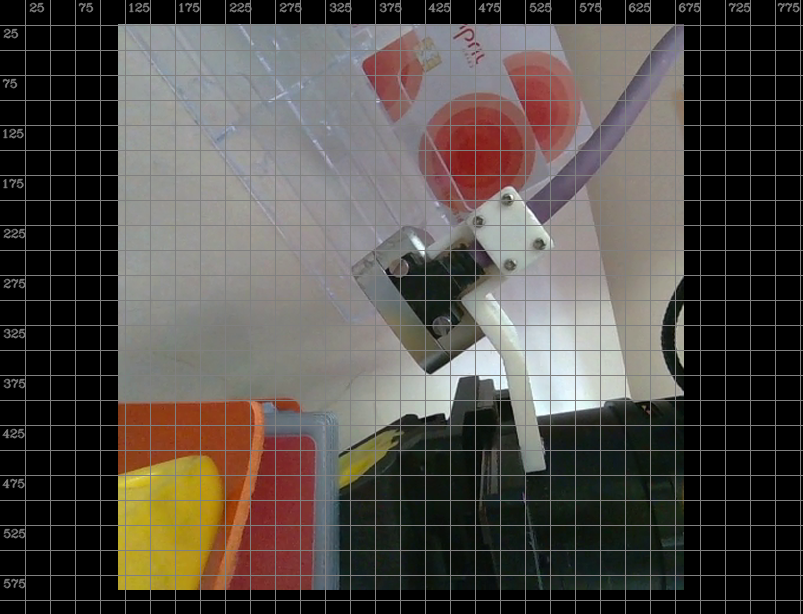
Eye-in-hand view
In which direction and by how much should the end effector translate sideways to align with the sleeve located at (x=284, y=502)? 3.9 cm to the left.
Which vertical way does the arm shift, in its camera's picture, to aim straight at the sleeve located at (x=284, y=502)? Down.
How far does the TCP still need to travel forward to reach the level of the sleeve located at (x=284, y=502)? 0.8 cm.
